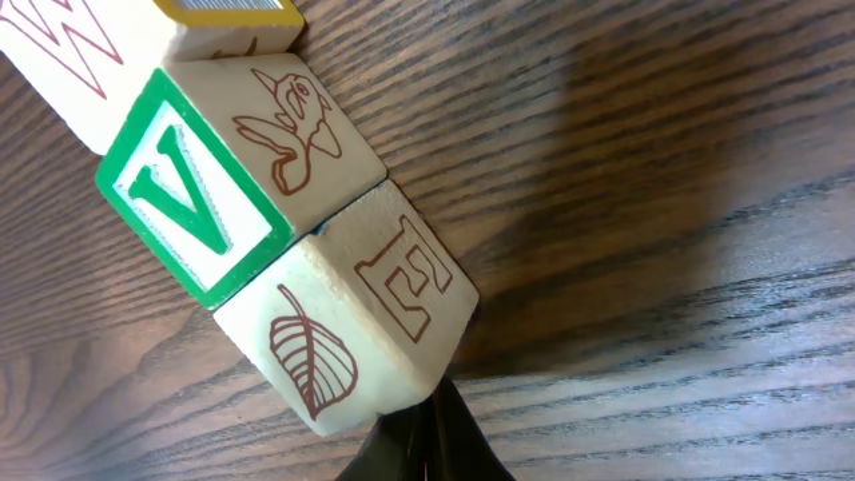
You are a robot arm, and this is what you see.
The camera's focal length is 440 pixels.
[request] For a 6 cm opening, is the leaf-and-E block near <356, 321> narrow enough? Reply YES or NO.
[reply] YES
